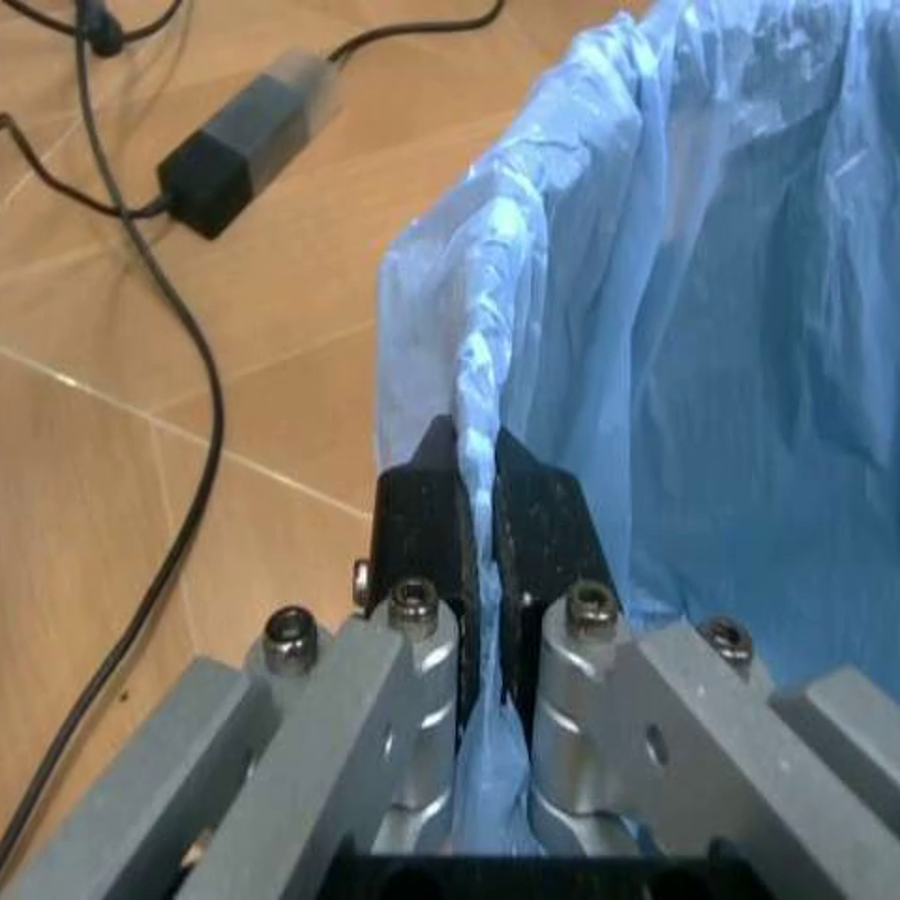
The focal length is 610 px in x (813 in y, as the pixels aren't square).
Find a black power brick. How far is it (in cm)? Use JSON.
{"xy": [250, 141], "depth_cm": 47.7}
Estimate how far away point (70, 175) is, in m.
0.49
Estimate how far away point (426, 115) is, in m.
0.55
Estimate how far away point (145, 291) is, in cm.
44.3
